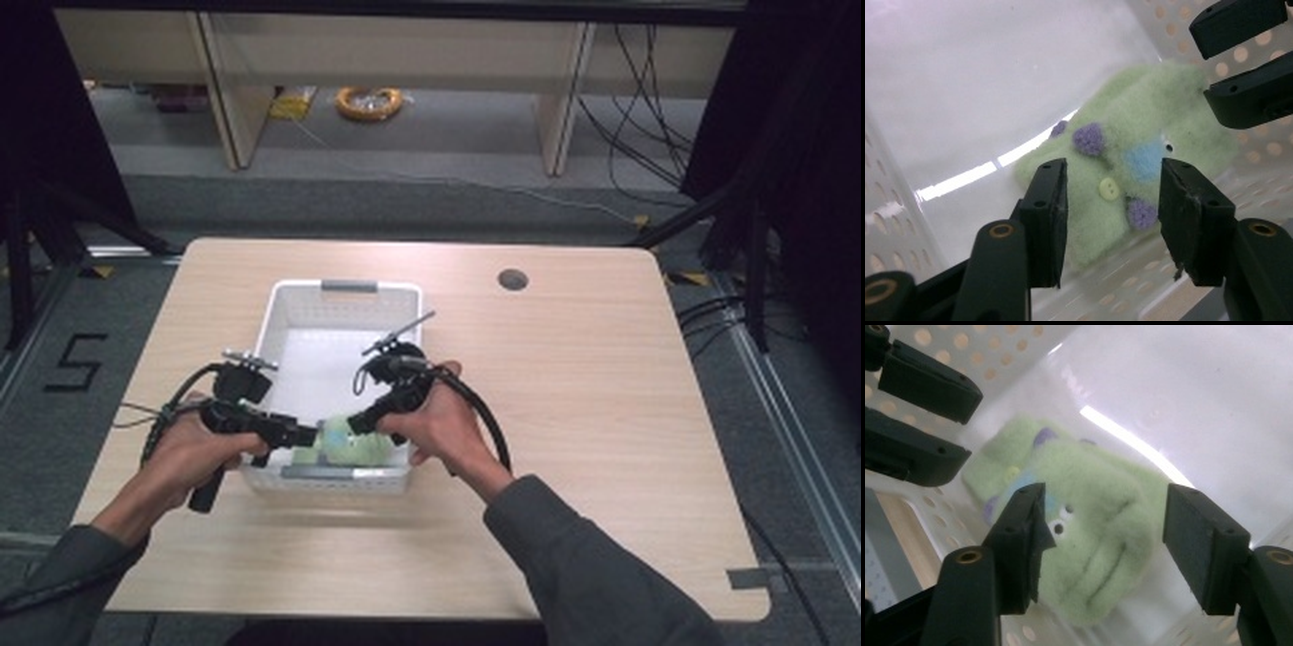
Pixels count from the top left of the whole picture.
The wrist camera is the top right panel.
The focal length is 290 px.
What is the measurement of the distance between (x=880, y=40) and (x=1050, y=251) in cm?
16.8

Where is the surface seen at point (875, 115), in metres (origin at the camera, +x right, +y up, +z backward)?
(-0.107, 0.024, -0.157)

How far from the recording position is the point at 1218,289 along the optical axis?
101mm

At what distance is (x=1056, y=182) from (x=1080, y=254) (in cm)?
5.8

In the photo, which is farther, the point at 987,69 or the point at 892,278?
the point at 987,69

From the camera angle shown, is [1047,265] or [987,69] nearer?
[1047,265]

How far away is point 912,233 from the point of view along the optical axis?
0.428 feet

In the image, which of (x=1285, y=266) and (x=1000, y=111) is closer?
(x=1285, y=266)

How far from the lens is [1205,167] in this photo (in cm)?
15.1

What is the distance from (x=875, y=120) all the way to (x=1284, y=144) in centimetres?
23.1

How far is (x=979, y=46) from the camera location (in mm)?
184

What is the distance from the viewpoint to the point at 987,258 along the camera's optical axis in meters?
0.062

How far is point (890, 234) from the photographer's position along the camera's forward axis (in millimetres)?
107

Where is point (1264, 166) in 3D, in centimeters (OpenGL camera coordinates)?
(12.2, -0.4, -18.5)

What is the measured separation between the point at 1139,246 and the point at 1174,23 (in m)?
0.152

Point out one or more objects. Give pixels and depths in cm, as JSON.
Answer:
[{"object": "toy", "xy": [1143, 120], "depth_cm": 13.8}]

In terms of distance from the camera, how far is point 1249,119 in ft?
0.382

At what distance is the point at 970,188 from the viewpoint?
0.523 feet
